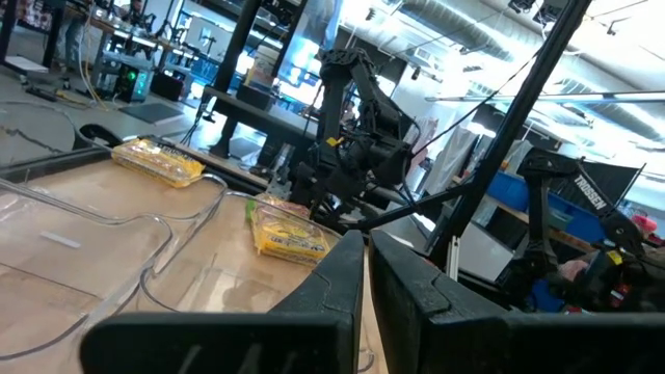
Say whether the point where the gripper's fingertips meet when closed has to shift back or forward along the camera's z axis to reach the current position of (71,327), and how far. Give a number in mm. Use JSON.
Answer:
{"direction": "forward", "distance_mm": 157}

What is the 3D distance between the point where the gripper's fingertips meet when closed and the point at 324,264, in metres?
0.033

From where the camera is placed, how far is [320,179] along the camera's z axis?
69.5 centimetres

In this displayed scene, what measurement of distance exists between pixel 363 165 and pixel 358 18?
483.2 cm

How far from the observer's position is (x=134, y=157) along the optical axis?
1.969ft

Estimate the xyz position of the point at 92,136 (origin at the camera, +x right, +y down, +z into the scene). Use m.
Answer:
(-0.458, -0.101, 0.629)

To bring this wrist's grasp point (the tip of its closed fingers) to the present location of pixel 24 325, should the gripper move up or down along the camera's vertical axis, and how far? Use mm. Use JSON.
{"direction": "down", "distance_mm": 83}

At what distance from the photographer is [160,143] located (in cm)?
73.7

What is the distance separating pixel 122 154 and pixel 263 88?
75.1cm

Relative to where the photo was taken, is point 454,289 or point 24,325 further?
point 24,325

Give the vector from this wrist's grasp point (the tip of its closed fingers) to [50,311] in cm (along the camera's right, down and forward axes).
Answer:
(-24.4, 8.0, 16.3)

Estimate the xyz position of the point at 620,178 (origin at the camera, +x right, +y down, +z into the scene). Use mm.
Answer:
(2805, -119, 3266)

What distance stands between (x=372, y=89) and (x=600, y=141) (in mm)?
5402

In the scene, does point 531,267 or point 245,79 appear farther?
point 245,79

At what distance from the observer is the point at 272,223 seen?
0.587m

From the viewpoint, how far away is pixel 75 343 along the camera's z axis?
0.843ft

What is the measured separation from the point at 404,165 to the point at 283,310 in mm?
566

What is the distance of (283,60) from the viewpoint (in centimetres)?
121.2

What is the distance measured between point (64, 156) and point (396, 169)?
535mm

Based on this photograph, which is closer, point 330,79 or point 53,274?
point 53,274

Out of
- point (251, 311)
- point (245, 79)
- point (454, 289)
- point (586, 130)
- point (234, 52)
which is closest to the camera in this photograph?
point (454, 289)

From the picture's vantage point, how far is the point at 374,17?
478.5cm

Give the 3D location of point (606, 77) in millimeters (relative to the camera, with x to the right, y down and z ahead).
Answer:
(3347, -1395, 4106)

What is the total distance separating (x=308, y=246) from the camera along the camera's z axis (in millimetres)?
553

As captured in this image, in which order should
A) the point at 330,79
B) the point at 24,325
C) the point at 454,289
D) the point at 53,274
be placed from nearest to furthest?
the point at 454,289, the point at 24,325, the point at 53,274, the point at 330,79

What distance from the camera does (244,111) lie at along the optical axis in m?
1.136

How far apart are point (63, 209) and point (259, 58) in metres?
1.053
